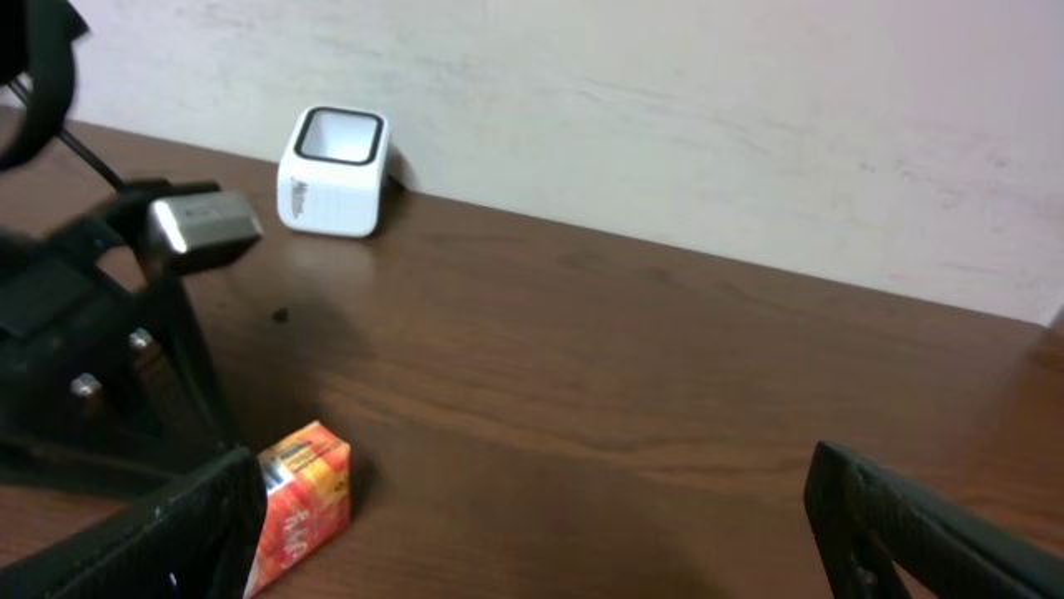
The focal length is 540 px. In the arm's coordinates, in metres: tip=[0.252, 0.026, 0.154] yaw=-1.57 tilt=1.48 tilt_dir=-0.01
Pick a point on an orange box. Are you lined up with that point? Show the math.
Orange box: pixel (305, 463)
Spot straight below the gripper: below the picture
Error right in the picture ≈ -0.078 m
Error up in the picture ≈ 0.091 m
Picture right, in the arm's axes = (cos(yaw), sin(yaw)) = (cos(-1.57), sin(-1.57)) = (0.001, -1.000)
Picture up, in the arm's axes = (-sin(yaw), cos(yaw)) = (1.000, 0.001)
Move = error right · picture right + error up · picture up = -0.078 · (0.001, -1.000) + 0.091 · (1.000, 0.001) = (0.091, 0.078) m
New position = tip + move = (0.252, 0.026) + (0.091, 0.078) = (0.343, 0.104) m
Distance to move = √(0.091² + 0.078²) = 0.120 m
Lined up (within 0.02 m)? 0.120 ≥ 0.02, so no
